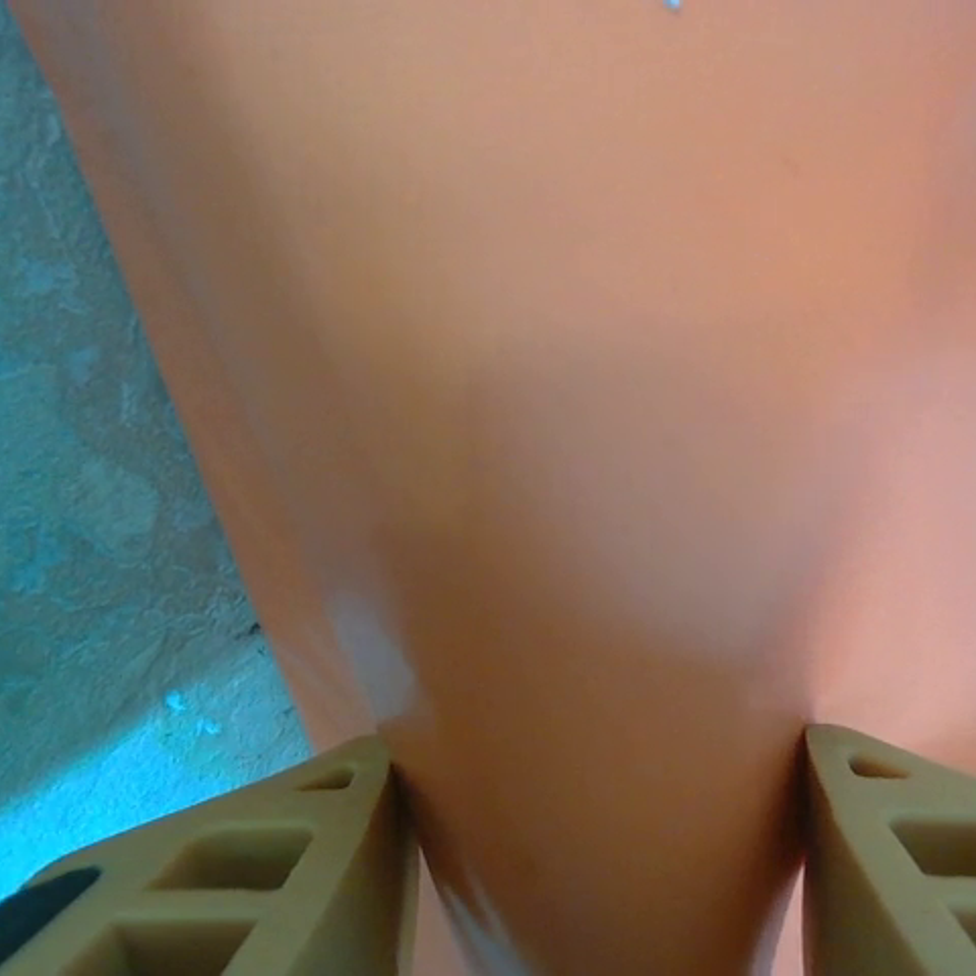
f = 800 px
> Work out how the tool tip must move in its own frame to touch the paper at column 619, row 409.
right 0.2 centimetres; up 4.3 centimetres; forward 0.8 centimetres
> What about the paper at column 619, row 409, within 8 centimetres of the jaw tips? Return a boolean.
true
